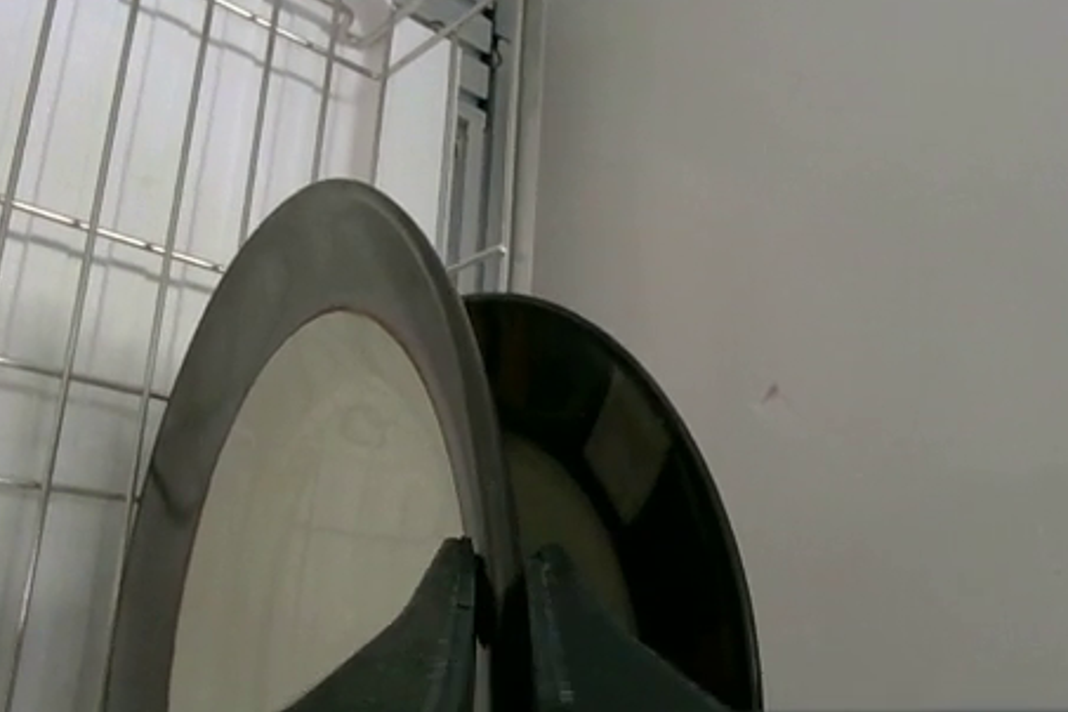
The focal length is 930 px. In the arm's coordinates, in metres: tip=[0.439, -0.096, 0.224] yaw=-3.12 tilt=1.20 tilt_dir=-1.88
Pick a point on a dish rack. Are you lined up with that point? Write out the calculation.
Dish rack: pixel (144, 41)
Spot straight below the gripper: (87, 608)
Offset right in the picture ~ 0.000 m
Offset up in the picture ~ 0.224 m
Picture right, in the arm's axes = (cos(yaw), sin(yaw)) = (cos(-3.12), sin(-3.12)) = (-1.000, -0.022)
Picture up, in the arm's axes = (-sin(yaw), cos(yaw)) = (0.022, -1.000)
Move = offset right * picture right + offset up * picture up = 0.000 * (-1.000, -0.022) + 0.224 * (0.022, -1.000) = (0.005, -0.224) m
Goal = tip + move = (0.439, -0.096) + (0.005, -0.224) = (0.444, -0.320) m
Length of the move = sqrt(0.005**2 + (-0.224)**2) = 0.224 m
Lined up (within 0.02 m)? 0.224 >= 0.02, so no
